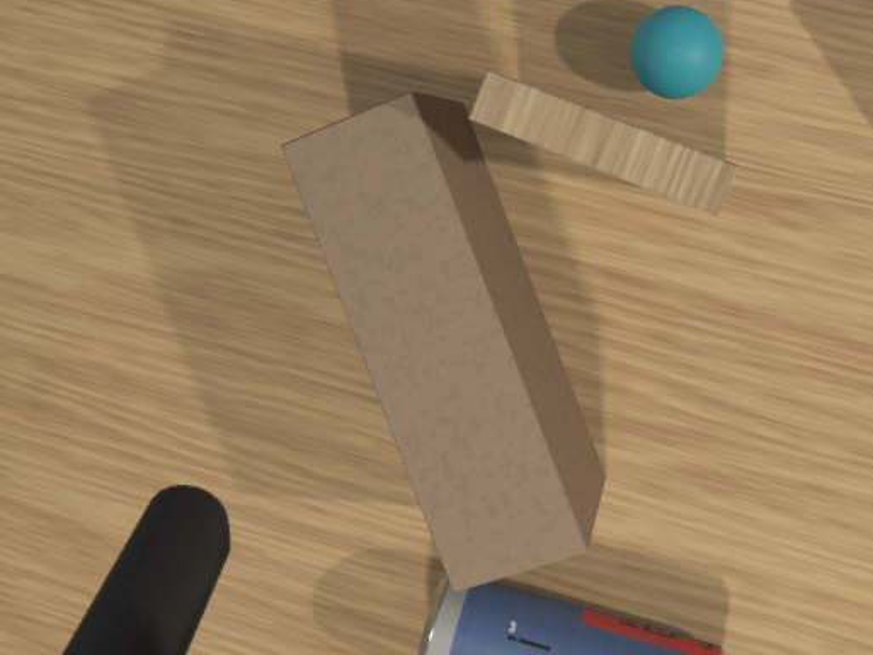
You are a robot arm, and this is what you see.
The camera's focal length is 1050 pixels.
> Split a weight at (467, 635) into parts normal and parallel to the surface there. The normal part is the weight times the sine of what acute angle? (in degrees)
63 degrees
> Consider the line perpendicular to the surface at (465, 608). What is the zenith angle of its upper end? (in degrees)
51 degrees
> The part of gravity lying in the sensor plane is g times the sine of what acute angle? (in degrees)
17 degrees
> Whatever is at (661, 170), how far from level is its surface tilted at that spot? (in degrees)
0 degrees
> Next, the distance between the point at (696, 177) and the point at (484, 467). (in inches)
6 inches
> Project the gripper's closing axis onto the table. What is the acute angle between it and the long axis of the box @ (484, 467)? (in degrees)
68 degrees
